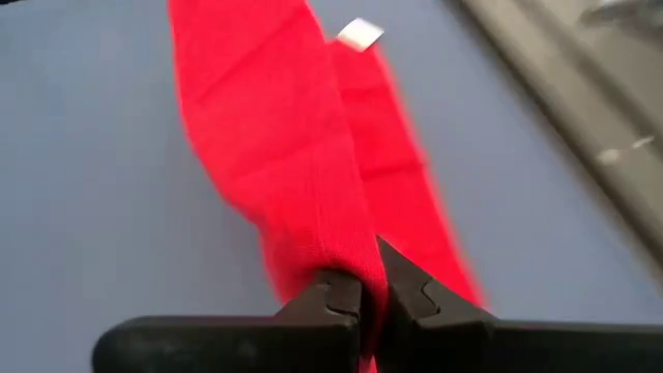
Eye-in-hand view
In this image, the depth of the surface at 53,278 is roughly 36 cm.
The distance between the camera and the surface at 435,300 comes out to 7 cm.
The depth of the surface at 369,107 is 42 cm.
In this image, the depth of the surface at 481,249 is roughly 35 cm.
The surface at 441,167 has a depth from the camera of 39 cm.
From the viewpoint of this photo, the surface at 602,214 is 36 cm away.
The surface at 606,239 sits 35 cm from the camera.
